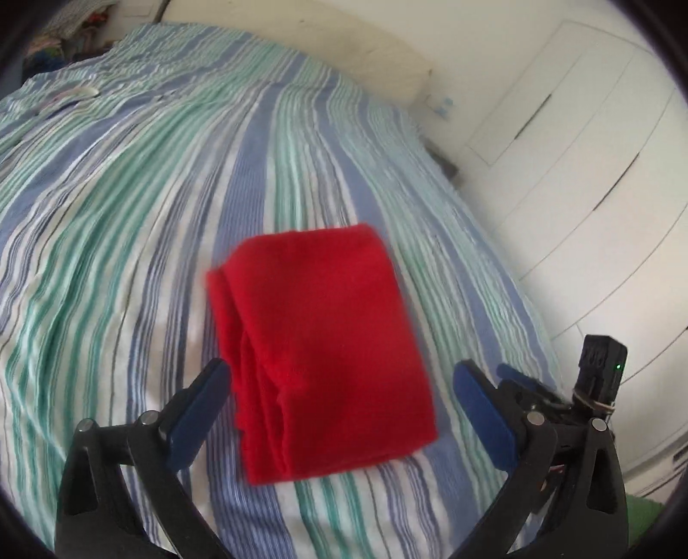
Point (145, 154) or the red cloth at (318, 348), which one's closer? The closer one is the red cloth at (318, 348).
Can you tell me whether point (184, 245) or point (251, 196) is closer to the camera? It's point (184, 245).
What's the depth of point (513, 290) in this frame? I'd estimate 57.5 centimeters.
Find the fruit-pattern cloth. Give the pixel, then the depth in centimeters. I don't see a fruit-pattern cloth.
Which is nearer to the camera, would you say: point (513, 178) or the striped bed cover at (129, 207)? The striped bed cover at (129, 207) is closer.
